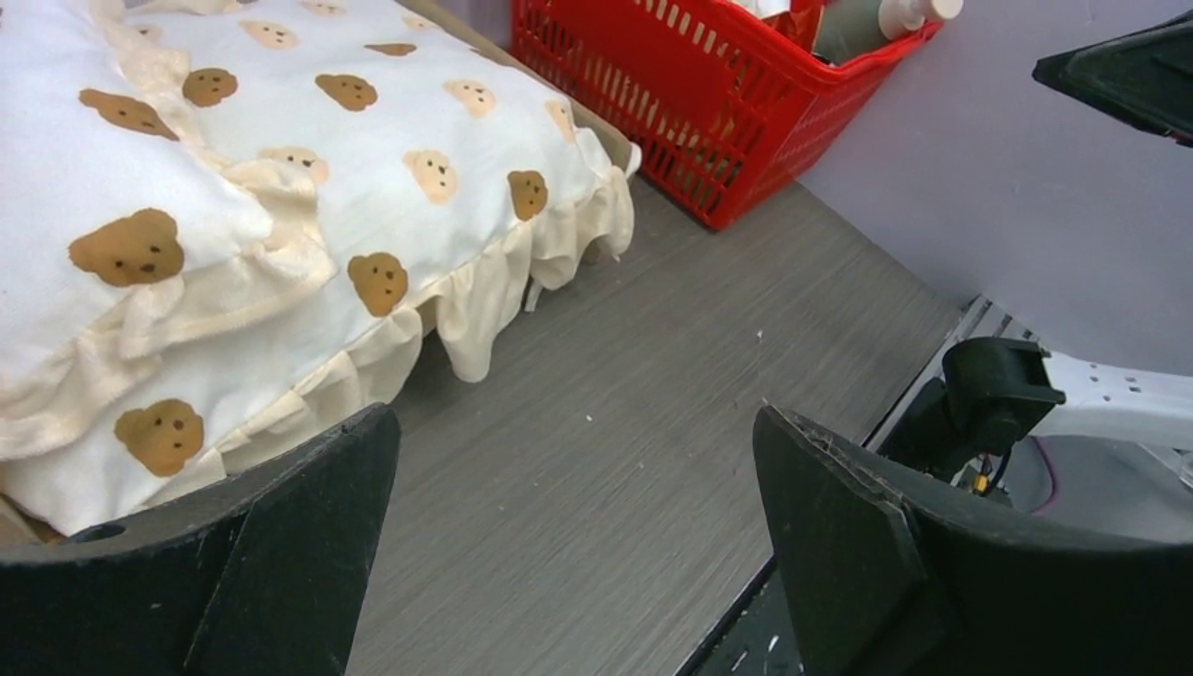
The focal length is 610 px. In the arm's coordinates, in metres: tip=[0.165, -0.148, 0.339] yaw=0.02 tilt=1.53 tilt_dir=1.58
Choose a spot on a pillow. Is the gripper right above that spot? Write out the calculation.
Pillow: at (155, 261)
Spot straight below the gripper: (468, 664)
Error right in the image ≈ -0.167 m
Error up in the image ≈ 0.110 m
Image right, in the arm's axes = (cos(yaw), sin(yaw)) = (cos(0.02), sin(0.02)) = (1.000, 0.020)
Image up, in the arm's axes = (-sin(yaw), cos(yaw)) = (-0.020, 1.000)
Move = error right × image right + error up × image up = -0.167 × (1.000, 0.020) + 0.110 × (-0.020, 1.000) = (-0.169, 0.107) m
New position = tip + move = (0.165, -0.148) + (-0.169, 0.107) = (-0.004, -0.041) m
Distance to move = √((-0.169)² + 0.107²) = 0.200 m
Lined up (within 0.02 m)? 0.200 ≥ 0.02, so no
